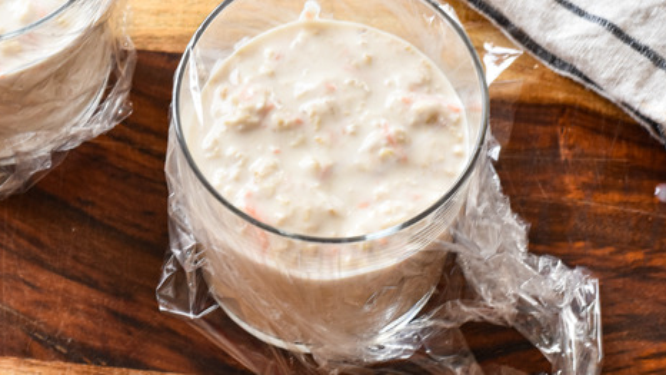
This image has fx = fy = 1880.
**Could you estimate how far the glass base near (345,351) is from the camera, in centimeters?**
It's about 54.0 centimeters away.

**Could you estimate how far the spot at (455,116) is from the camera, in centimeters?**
It's about 52.5 centimeters away.

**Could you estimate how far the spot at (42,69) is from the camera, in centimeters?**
It's about 53.5 centimeters away.

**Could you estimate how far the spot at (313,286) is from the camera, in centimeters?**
It's about 50.8 centimeters away.

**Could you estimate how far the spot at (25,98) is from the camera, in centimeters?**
It's about 54.5 centimeters away.

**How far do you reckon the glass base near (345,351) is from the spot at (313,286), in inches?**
Just about 1.6 inches.

